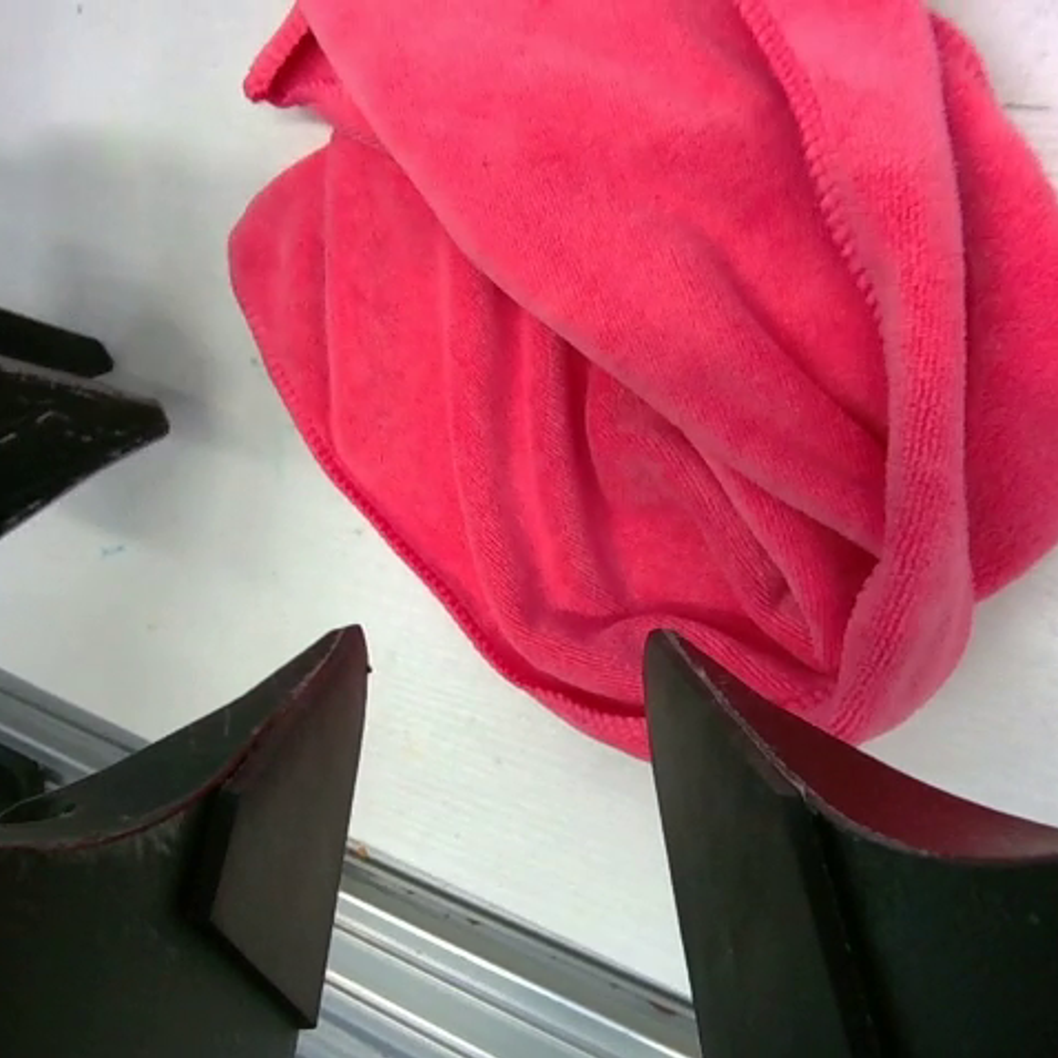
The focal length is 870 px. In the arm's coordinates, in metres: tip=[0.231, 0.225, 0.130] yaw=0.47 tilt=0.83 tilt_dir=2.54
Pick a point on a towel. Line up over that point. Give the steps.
Towel: at (698, 319)
Where the gripper would land: (688, 548)
Error right in the image ≈ 0.008 m
Error up in the image ≈ 0.061 m
Image right, in the arm's axes = (cos(yaw), sin(yaw)) = (cos(0.47), sin(0.47)) = (0.892, 0.453)
Image up, in the arm's axes = (-sin(yaw), cos(yaw)) = (-0.453, 0.892)
Move = error right × image right + error up × image up = 0.008 × (0.892, 0.453) + 0.061 × (-0.453, 0.892) = (-0.020, 0.058) m
Target = tip + move = (0.231, 0.225) + (-0.020, 0.058) = (0.211, 0.283) m
Length of the move = √((-0.020)² + 0.058²) = 0.061 m
Lined up before moving (within 0.02 m)? 0.061 ≥ 0.02, so no
